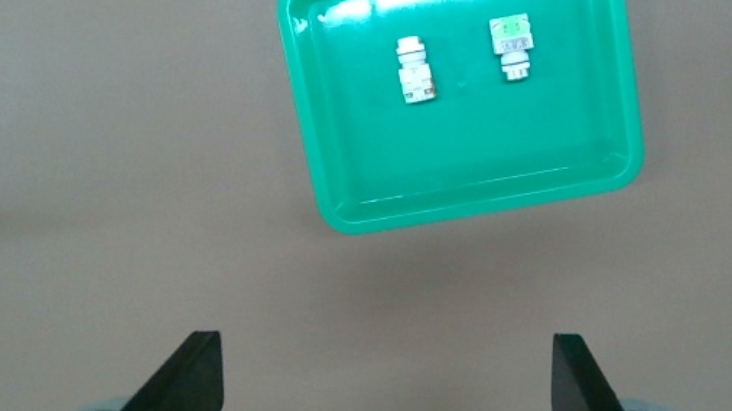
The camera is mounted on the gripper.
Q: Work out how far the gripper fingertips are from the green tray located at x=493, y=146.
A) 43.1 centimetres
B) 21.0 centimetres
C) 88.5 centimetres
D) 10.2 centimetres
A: A
